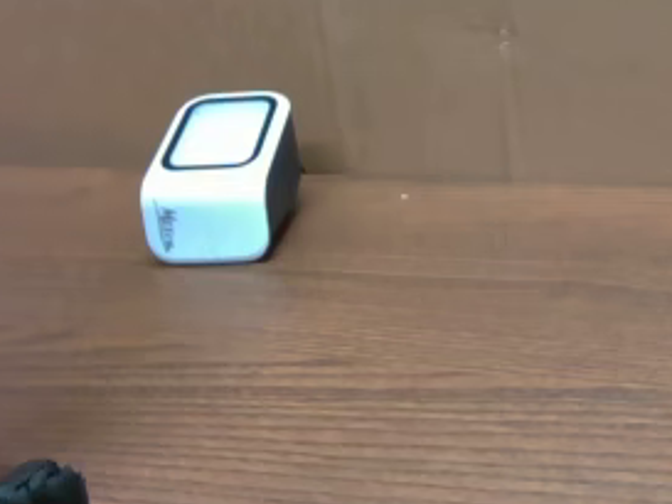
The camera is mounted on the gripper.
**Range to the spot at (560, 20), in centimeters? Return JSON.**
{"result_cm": 56.6}

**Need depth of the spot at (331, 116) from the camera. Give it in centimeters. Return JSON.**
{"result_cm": 69.5}

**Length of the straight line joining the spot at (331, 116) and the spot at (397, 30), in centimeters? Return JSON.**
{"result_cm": 10.3}

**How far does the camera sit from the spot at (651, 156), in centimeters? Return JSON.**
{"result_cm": 58.3}

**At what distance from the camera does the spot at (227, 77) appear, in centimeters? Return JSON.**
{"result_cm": 72.4}

